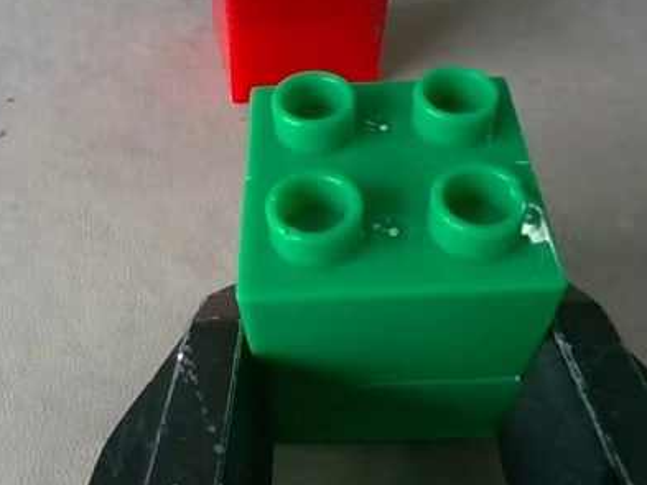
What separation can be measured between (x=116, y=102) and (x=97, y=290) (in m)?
0.05

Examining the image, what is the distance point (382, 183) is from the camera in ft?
0.25

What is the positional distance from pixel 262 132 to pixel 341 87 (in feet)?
0.04

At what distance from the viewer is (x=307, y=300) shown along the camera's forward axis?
6.7cm

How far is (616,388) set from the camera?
2.55 inches

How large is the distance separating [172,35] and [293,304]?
0.317 feet

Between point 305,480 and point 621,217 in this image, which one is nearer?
point 305,480

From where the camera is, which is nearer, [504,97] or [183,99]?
[504,97]

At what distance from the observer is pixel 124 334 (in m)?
0.09

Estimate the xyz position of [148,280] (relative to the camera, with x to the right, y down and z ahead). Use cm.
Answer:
(-2.7, 0.6, 9.9)

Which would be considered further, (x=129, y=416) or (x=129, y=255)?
(x=129, y=255)

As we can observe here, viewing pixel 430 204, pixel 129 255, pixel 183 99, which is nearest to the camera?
pixel 430 204

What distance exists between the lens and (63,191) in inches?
4.44

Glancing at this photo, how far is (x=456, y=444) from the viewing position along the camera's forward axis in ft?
0.27

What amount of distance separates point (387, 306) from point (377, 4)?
2.97 inches

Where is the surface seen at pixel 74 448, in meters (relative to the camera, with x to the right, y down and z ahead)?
(-0.033, 0.027, 0.084)

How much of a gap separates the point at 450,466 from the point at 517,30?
0.11 metres

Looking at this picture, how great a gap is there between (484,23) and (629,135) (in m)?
0.04

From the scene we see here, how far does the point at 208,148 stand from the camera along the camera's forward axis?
121 mm

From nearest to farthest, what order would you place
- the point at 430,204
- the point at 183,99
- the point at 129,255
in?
the point at 430,204, the point at 129,255, the point at 183,99

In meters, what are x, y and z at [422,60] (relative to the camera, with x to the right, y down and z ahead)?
(0.021, -0.040, 0.142)

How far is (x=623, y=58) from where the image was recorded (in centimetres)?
14.3

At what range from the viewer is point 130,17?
14.7 centimetres
